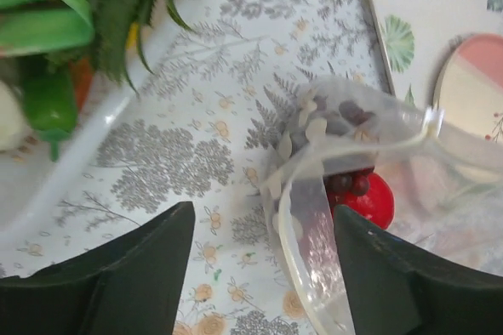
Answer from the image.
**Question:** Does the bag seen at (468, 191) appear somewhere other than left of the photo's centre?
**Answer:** yes

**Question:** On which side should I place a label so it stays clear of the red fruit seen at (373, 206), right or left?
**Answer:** left

